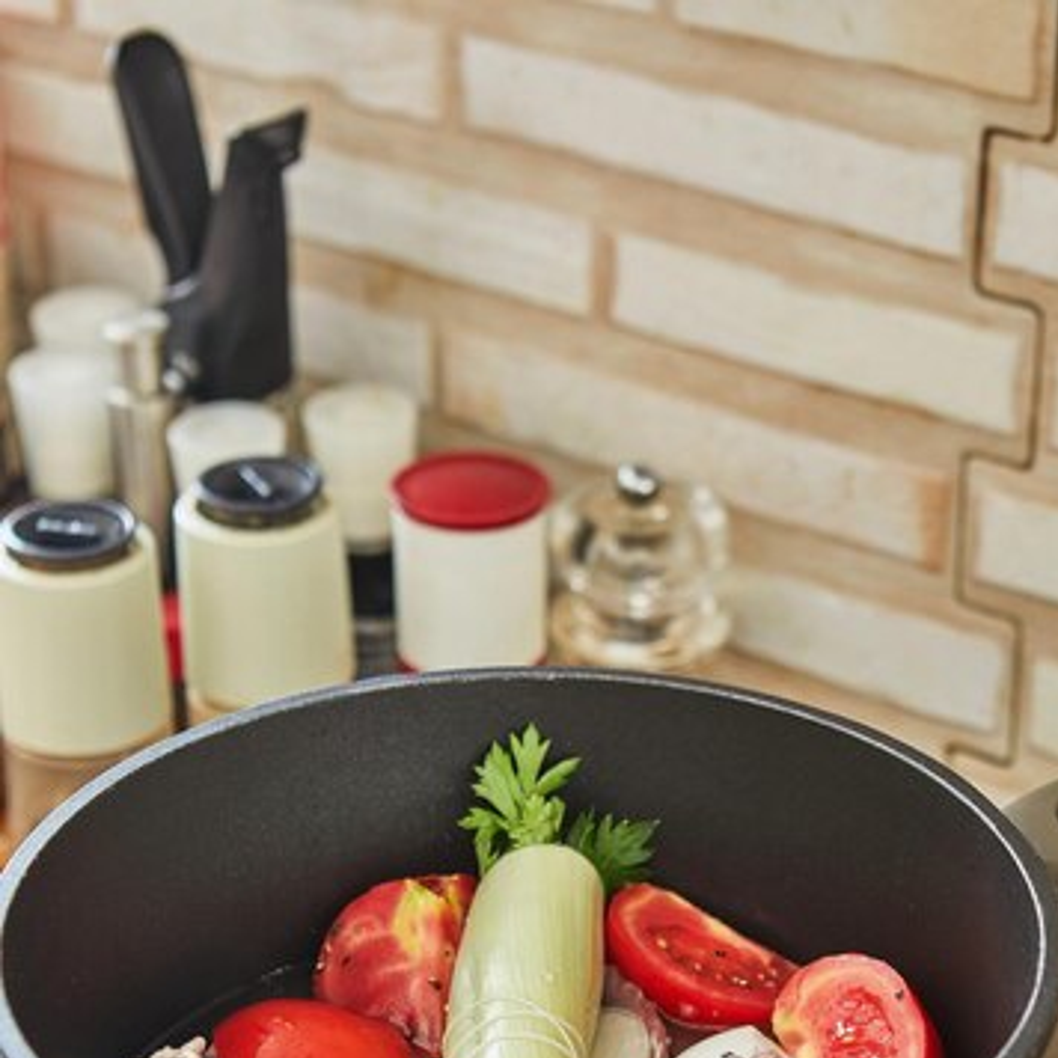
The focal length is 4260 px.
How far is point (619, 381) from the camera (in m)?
1.714
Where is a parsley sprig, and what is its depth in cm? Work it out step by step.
Pixel: (542, 812)
Opposite edges: (476, 774), (649, 866)
Size in pixels = √((649 - 476)² + (866 - 774)²) = 196 px
Real size ≈ 6.3 cm
Distance from the camera = focal length · real size / size in pixels = 4260 · 6.3 / 196 = 136.9 cm
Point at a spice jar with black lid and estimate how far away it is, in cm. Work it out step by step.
Pixel: (260, 583)
Opposite edges: (260, 459), (260, 702)
Size in pixels = 702 - 459 = 243 px
Real size ≈ 9.4 cm
Distance from the camera = focal length · real size / size in pixels = 4260 · 9.4 / 243 = 164.8 cm
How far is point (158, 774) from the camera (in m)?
1.313
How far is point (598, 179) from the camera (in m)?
1.680
